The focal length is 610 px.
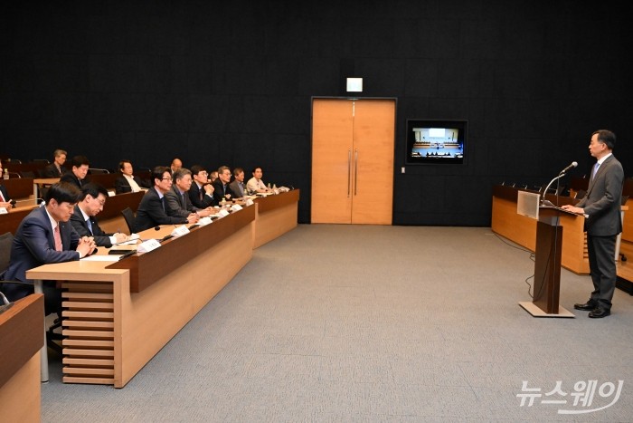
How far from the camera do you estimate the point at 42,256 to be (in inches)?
145

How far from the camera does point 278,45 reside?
39.6 ft

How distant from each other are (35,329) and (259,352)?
2.01m

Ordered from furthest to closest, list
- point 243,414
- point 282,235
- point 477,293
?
1. point 282,235
2. point 477,293
3. point 243,414

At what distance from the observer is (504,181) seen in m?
12.2

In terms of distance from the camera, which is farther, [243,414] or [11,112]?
[11,112]

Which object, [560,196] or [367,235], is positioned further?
[367,235]

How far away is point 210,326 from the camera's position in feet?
16.3

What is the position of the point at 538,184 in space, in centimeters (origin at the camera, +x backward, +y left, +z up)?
(-1223, -442, 54)

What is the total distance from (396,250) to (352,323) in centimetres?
406

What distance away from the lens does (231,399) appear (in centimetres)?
347

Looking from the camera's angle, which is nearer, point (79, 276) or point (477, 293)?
point (79, 276)

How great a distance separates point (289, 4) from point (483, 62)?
3.95m

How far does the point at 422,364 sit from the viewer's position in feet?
13.5

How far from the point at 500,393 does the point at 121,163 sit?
23.9 ft

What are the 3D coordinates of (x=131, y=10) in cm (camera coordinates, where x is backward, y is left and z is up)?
(-1202, 362, 393)

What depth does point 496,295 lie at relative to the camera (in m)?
6.20

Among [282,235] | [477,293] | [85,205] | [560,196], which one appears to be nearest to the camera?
[85,205]

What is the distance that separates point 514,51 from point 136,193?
7968 mm

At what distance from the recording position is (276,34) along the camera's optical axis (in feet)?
39.6

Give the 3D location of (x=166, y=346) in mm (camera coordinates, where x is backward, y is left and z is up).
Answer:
(-4418, 1076, -969)

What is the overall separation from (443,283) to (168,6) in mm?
8308

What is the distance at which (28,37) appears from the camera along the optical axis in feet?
39.7
